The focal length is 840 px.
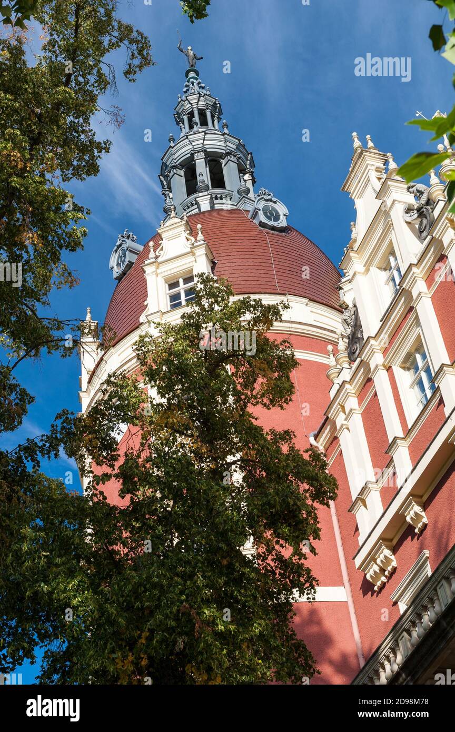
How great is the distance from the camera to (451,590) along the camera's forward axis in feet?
33.1

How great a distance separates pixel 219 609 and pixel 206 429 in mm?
2925

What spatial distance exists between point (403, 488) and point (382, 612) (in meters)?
2.50

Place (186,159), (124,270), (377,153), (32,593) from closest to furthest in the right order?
1. (32,593)
2. (377,153)
3. (124,270)
4. (186,159)

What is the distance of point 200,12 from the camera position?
8.42m

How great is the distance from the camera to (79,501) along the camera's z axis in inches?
439

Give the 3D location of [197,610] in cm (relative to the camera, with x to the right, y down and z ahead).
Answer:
(-34, 283, 976)

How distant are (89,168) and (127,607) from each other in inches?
288

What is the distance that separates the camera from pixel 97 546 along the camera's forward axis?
11109mm

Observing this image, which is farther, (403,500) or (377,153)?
(377,153)

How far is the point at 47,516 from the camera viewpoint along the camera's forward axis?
10961 mm

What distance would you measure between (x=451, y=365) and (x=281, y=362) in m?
2.61

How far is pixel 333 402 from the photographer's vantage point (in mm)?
16828

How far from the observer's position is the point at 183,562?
10.3 metres

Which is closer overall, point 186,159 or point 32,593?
point 32,593

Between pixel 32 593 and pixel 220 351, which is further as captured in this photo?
pixel 220 351

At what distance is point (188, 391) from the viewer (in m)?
12.4

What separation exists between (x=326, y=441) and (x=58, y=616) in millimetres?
8661

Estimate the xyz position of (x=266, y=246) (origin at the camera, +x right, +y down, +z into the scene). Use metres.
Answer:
(1.22, -3.71, 26.20)

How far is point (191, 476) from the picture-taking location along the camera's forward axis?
11.1m

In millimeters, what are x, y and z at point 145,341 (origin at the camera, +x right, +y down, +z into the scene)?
(-1323, -396, 13617)

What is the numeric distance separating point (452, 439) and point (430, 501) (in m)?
1.33
